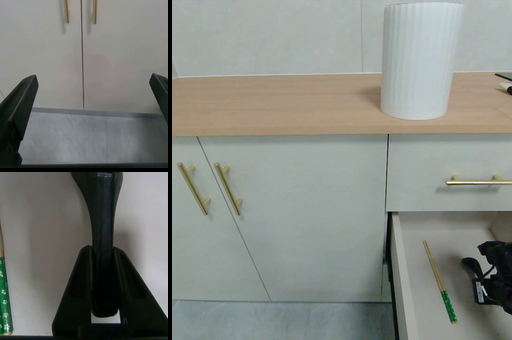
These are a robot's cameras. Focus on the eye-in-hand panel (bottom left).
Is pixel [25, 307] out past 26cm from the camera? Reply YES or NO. NO.
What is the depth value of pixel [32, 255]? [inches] Approx. 6.0in.
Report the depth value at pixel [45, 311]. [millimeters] Approx. 158mm.
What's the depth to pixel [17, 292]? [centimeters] Approx. 15.4cm.
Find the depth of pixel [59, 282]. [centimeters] Approx. 15.6cm.
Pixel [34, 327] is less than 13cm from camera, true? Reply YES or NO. NO.
